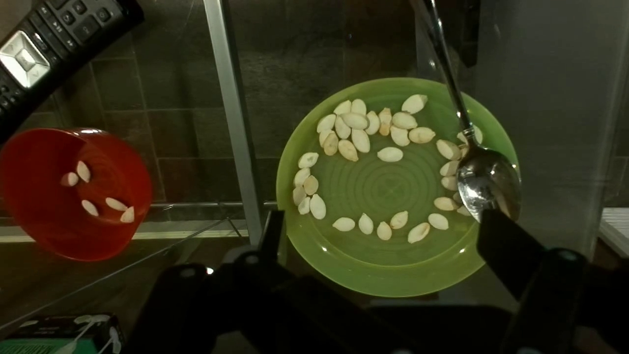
The spot at pixel x=119, y=219 has a depth from the camera of 34.3 cm.
In the comparison between the green plate seen at x=378, y=281 and the spoon seen at x=488, y=177, the closer to the camera is the spoon.
Of the spot at pixel x=611, y=132 and the spot at pixel x=40, y=323, the shallower in depth is the spot at pixel x=611, y=132.
